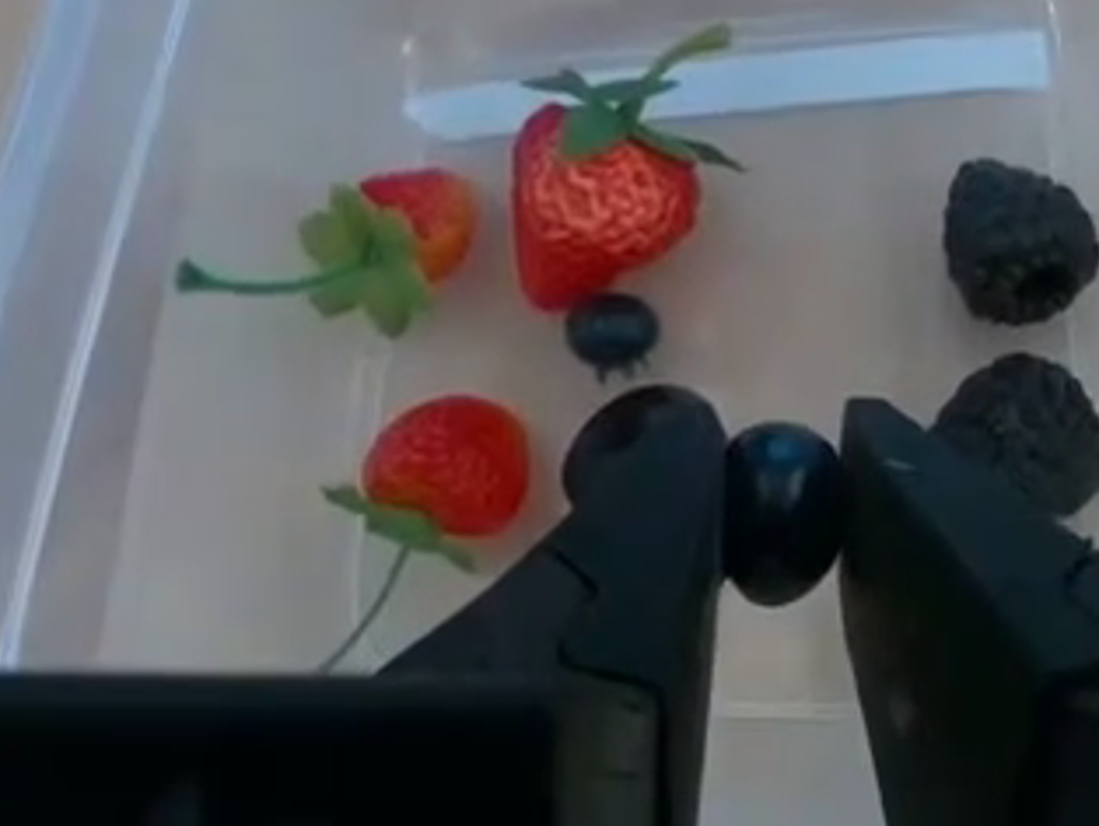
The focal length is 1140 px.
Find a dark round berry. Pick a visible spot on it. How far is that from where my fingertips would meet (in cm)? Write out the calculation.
Where the fingertips would meet: at (784, 462), depth ≈ 11.0 cm
Dark round berry: at (789, 491), depth ≈ 9.6 cm
Ahead = object depth − fingertip depth = 9.6 − 11.0 = -1.4 cm
Right of the fingertips ≈ -0.1 cm
Down from the fingertips ≈ 0.0 cm
Total distance = √(ahead² + right² + down²) = √((-1.4)² + (-0.1)² + 0.0²) = 1.4 cm
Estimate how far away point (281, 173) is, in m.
0.195
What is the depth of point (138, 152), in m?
0.161
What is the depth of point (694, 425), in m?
0.099
